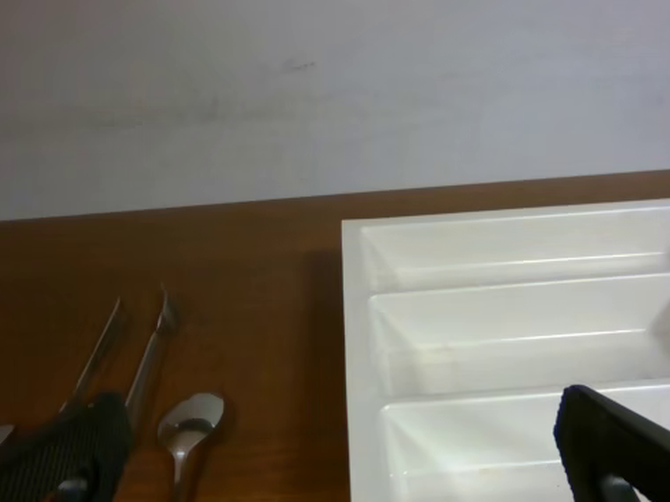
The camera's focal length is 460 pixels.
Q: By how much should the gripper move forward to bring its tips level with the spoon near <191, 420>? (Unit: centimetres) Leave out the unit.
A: 15.3
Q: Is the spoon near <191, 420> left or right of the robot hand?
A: left
